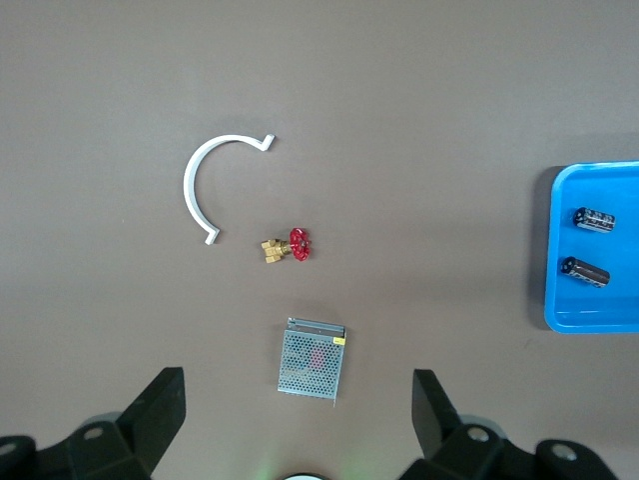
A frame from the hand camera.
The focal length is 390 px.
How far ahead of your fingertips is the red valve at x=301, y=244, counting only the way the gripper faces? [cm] 43.0
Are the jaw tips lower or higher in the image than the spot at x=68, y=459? higher
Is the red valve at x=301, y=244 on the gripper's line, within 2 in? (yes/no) yes
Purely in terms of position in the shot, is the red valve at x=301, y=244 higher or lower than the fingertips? higher
